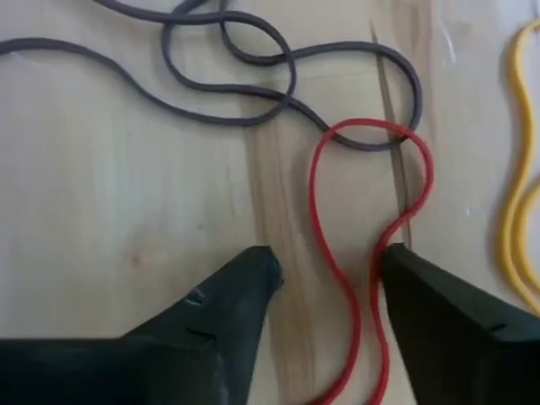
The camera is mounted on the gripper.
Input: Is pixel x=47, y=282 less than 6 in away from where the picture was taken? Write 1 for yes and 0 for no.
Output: 1
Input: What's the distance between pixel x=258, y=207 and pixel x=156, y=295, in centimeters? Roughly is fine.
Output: 3 cm
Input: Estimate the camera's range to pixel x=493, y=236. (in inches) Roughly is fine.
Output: 3 in
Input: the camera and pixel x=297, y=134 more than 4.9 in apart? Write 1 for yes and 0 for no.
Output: 0
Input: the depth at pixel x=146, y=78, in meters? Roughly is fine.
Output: 0.08 m
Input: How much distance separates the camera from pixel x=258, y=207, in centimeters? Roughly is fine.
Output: 8 cm
